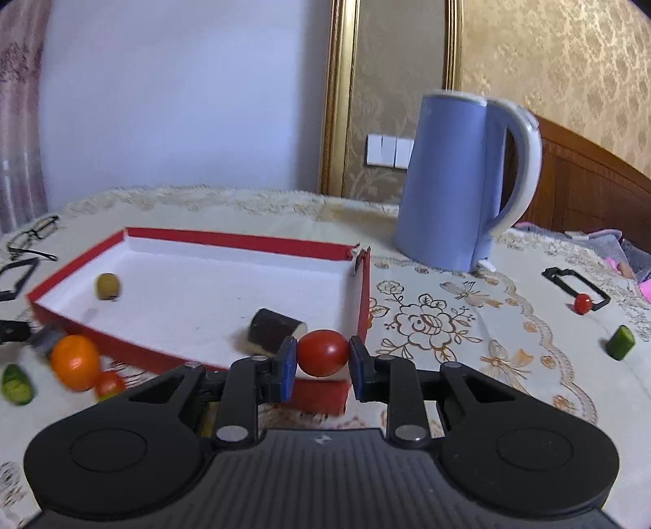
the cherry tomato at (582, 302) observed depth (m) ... 0.284
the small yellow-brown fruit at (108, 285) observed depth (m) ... 0.246
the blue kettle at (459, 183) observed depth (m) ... 0.331
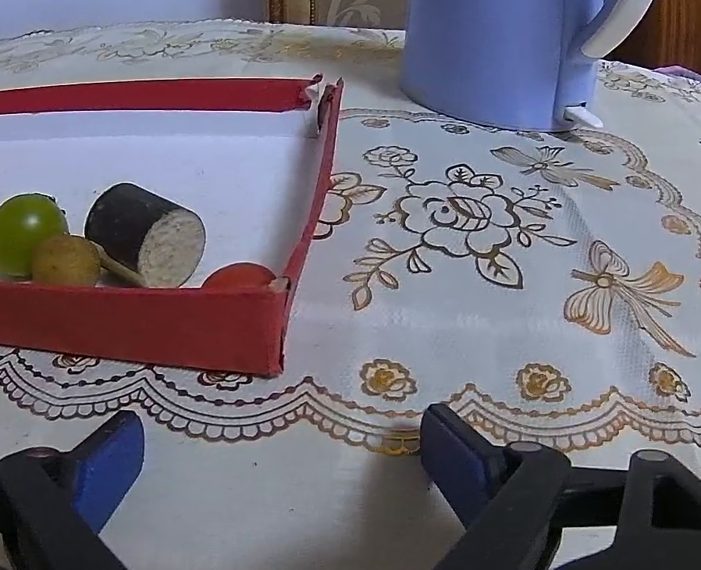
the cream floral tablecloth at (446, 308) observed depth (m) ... 0.215
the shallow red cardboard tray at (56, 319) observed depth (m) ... 0.167
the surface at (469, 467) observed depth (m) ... 0.106
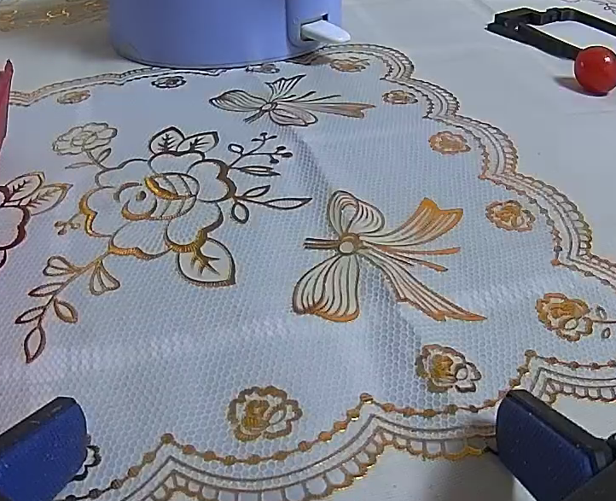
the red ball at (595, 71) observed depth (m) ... 0.315
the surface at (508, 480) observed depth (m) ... 0.140
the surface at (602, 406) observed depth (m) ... 0.158
